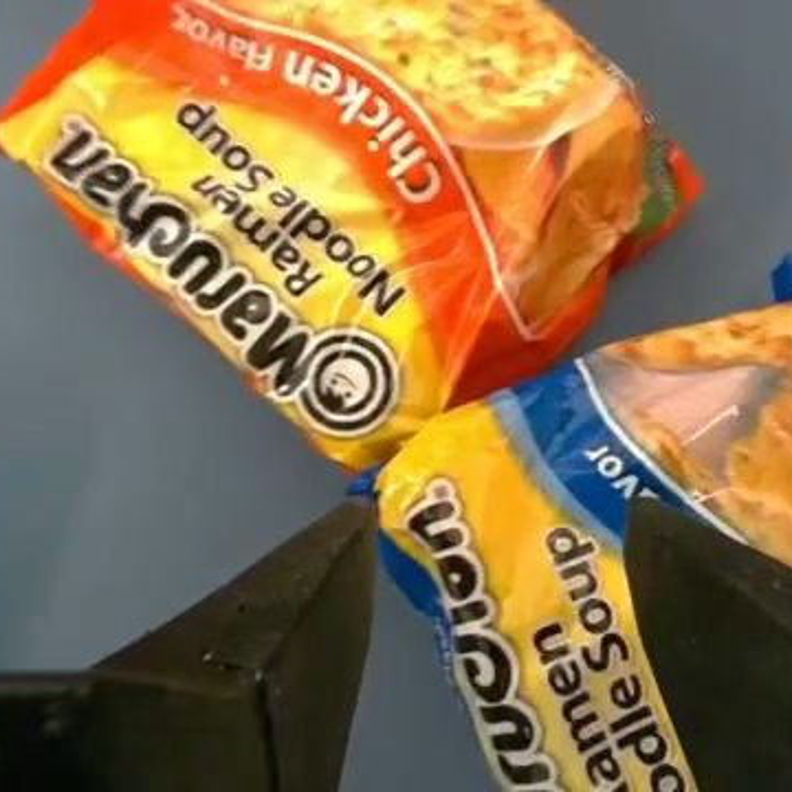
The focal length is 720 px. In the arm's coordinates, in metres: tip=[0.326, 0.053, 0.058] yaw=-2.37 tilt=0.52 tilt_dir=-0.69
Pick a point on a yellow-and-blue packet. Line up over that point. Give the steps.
Yellow-and-blue packet: pixel (553, 606)
Going straight down, the gripper lands at: (500, 526)
Error right in the picture ≈ 0.009 m
Error up in the picture ≈ -0.015 m
Picture right, in the arm's axes = (cos(yaw), sin(yaw)) = (cos(-2.37), sin(-2.37)) = (-0.717, -0.697)
Picture up, in the arm's axes = (-sin(yaw), cos(yaw)) = (0.697, -0.717)
Move = error right · picture right + error up · picture up = 0.009 · (-0.717, -0.697) + (-0.015) · (0.697, -0.717) = (-0.017, 0.004) m
New position = tip + move = (0.326, 0.053) + (-0.017, 0.004) = (0.309, 0.057) m
Length of the move = √((-0.017)² + 0.004²) = 0.017 m
Lined up before moving (within 0.02 m)? 0.017 < 0.02, so yes
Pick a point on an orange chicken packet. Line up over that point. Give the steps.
Orange chicken packet: pixel (366, 201)
Going straight down, the gripper lands at: (500, 526)
Error right in the picture ≈ -0.027 m
Error up in the picture ≈ 0.067 m
Picture right, in the arm's axes = (cos(yaw), sin(yaw)) = (cos(-2.37), sin(-2.37)) = (-0.717, -0.697)
Picture up, in the arm's axes = (-sin(yaw), cos(yaw)) = (0.697, -0.717)
Move = error right · picture right + error up · picture up = -0.027 · (-0.717, -0.697) + 0.067 · (0.697, -0.717) = (0.066, -0.029) m
New position = tip + move = (0.326, 0.053) + (0.066, -0.029) = (0.392, 0.024) m
Length of the move = √(0.066² + (-0.029)²) = 0.072 m
Lined up before moving (within 0.02 m)? 0.072 ≥ 0.02, so no
